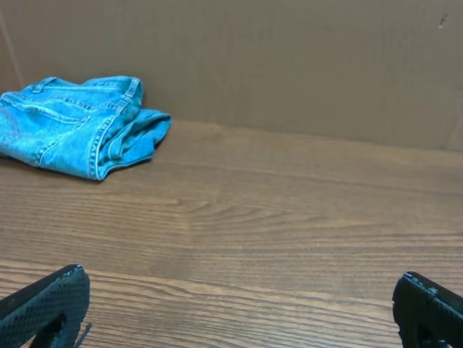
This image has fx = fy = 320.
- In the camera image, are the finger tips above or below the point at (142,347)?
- Above.
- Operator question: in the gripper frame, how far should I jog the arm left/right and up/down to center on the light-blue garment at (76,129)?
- 9.1 inches to the left; 2.9 inches down.
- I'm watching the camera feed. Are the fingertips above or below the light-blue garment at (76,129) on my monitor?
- Below.
